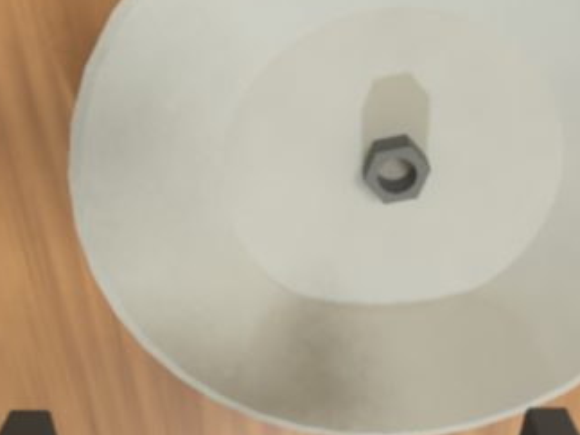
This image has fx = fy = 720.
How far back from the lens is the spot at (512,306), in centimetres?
approx. 22.3 centimetres
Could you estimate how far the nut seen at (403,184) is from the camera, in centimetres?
approx. 20.2 centimetres
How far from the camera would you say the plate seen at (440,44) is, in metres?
approx. 0.186 metres
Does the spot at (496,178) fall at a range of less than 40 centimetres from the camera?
yes
